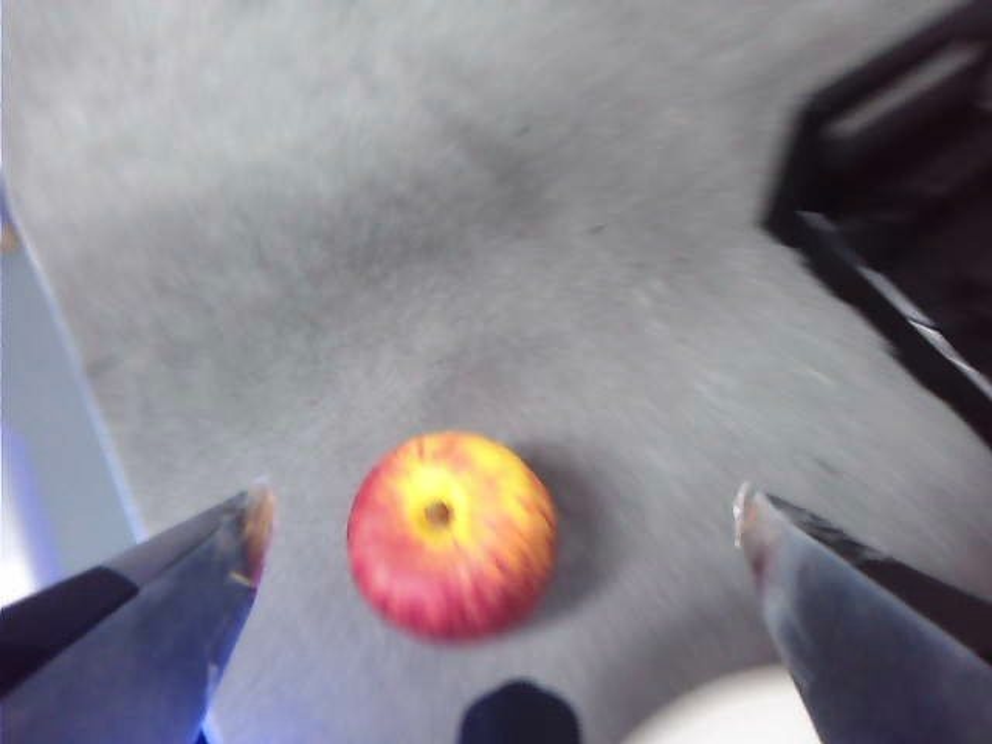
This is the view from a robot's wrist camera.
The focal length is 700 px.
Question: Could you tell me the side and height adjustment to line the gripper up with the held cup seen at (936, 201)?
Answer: Held cup not found

